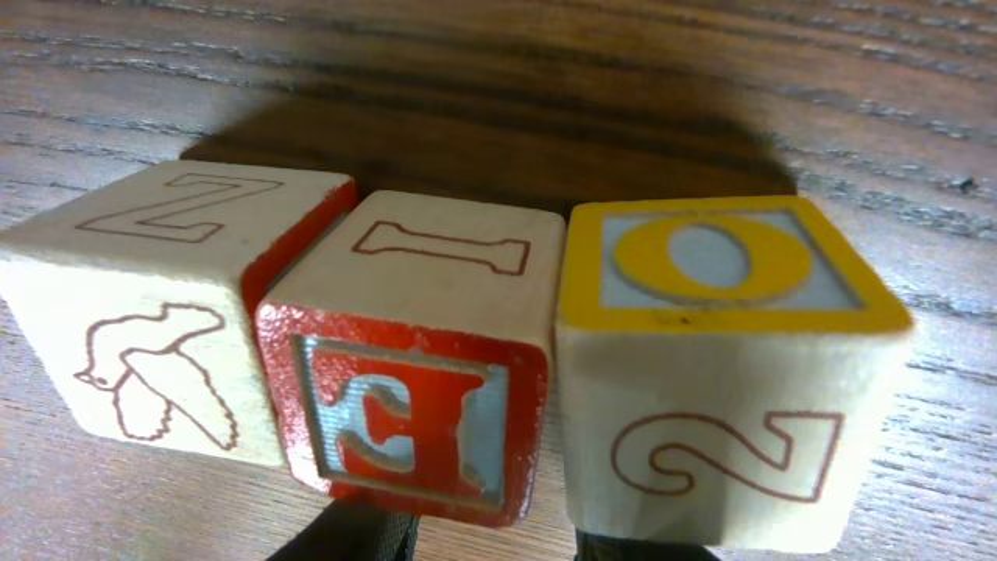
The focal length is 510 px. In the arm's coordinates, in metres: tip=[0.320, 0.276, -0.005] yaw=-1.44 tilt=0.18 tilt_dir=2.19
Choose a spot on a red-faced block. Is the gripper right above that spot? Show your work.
Red-faced block: pixel (402, 320)
Where the gripper would land: (497, 445)
Gap right in the image ≈ -0.005 m
Gap up in the image ≈ 0.050 m
Image right, in the arm's axes = (cos(yaw), sin(yaw)) = (cos(-1.44), sin(-1.44)) = (0.130, -0.991)
Image up, in the arm's axes = (-sin(yaw), cos(yaw)) = (0.991, 0.130)
Move = gap right × image right + gap up × image up = -0.005 × (0.130, -0.991) + 0.050 × (0.991, 0.130) = (0.049, 0.011) m
Goal = tip + move = (0.320, 0.276) + (0.049, 0.011) = (0.369, 0.287) m
Length of the move = √(0.049² + 0.011²) = 0.050 m
Lined up (within 0.02 m)? 0.050 ≥ 0.02, so no
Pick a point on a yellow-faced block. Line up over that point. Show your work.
Yellow-faced block: pixel (736, 324)
Where the gripper would land: (497, 445)
Gap right in the image ≈ 0.026 m
Gap up in the image ≈ 0.051 m
Image right, in the arm's axes = (cos(yaw), sin(yaw)) = (cos(-1.44), sin(-1.44)) = (0.130, -0.991)
Image up, in the arm's axes = (-sin(yaw), cos(yaw)) = (0.991, 0.130)
Move = gap right × image right + gap up × image up = 0.026 × (0.130, -0.991) + 0.051 × (0.991, 0.130) = (0.054, -0.019) m
Goal = tip + move = (0.320, 0.276) + (0.054, -0.019) = (0.374, 0.257) m
Length of the move = √(0.054² + (-0.019)²) = 0.057 m
Lined up to begin with (within 0.02 m)? 0.057 ≥ 0.02, so no
